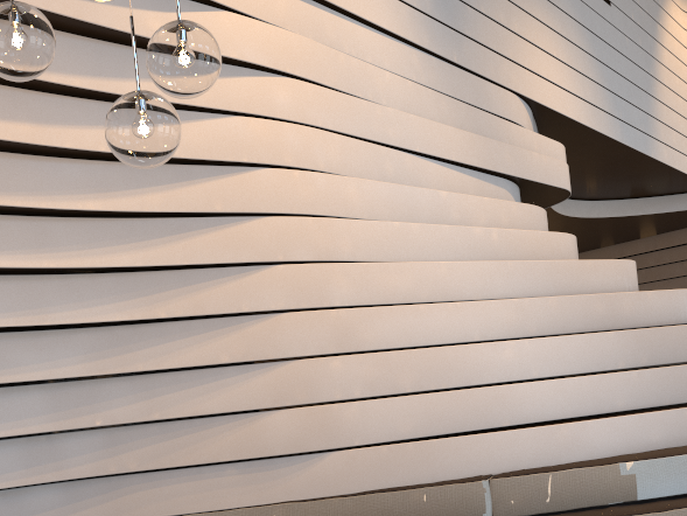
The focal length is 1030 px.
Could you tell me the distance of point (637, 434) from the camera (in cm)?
431

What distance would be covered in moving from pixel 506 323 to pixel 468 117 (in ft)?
4.76

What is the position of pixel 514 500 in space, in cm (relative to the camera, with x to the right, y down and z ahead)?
(66, 93, 393)

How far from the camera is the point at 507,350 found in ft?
14.1

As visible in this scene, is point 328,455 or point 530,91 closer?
point 328,455

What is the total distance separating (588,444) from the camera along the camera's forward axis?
13.8 ft

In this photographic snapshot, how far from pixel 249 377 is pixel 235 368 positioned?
63 mm

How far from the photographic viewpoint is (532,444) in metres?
4.11

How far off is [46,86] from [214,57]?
1164mm

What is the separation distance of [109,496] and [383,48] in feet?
7.71

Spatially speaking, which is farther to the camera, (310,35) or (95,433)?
(310,35)

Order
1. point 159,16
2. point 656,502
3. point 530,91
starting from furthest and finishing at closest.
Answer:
point 530,91 → point 656,502 → point 159,16

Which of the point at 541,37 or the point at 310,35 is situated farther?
the point at 541,37

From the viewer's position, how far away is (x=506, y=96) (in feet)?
19.7

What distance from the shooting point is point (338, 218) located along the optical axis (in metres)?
4.09

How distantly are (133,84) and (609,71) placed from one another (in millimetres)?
5152

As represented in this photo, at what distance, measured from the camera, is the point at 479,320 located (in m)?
4.35

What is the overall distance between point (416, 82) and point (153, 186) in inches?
72.6

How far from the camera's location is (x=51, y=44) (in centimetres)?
230

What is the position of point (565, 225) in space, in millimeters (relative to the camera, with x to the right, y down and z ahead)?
(2308, -318, 10990)

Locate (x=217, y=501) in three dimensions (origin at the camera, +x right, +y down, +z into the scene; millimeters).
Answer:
(-468, 902, 3735)

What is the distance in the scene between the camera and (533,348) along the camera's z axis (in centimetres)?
436

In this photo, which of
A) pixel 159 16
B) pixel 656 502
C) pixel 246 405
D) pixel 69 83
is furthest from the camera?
pixel 656 502
